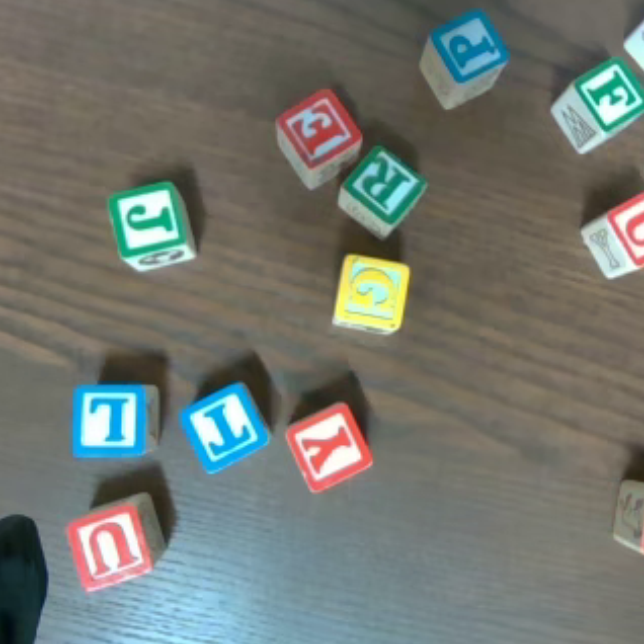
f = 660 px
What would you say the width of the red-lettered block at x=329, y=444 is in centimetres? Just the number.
3.1
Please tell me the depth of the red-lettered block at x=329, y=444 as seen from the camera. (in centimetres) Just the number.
28.6
